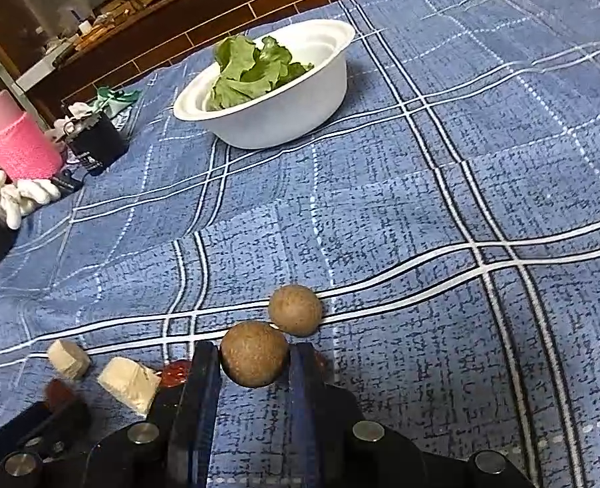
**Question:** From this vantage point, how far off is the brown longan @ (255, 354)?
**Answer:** About 115 mm

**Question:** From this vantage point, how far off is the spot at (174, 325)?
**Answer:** About 205 mm

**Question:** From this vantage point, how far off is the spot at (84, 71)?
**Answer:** About 1103 mm

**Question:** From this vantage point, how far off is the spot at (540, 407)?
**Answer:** About 117 mm

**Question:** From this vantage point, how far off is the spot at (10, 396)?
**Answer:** About 215 mm

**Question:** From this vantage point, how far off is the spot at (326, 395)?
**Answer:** About 92 mm

